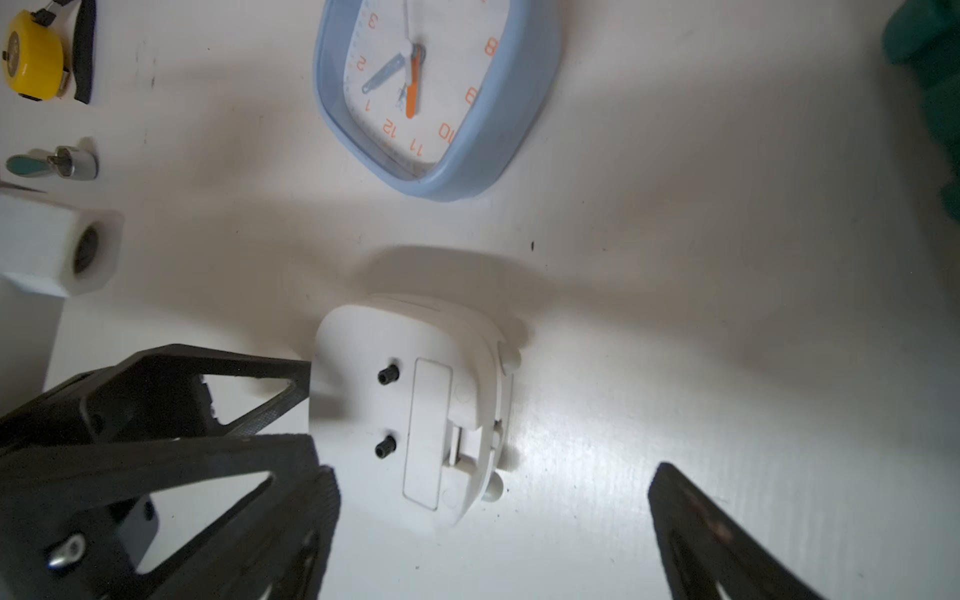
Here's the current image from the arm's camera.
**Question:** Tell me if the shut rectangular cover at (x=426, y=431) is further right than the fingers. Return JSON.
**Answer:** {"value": false}

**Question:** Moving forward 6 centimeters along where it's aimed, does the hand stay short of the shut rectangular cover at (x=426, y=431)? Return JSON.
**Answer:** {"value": false}

